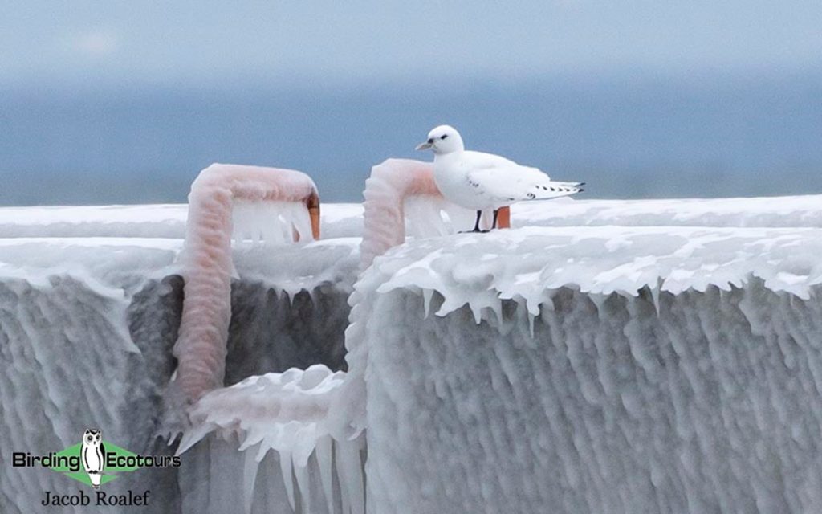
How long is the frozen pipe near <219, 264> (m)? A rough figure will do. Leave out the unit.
0.6
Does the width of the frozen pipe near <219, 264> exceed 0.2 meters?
Yes
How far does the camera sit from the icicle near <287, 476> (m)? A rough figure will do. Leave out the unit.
4.0
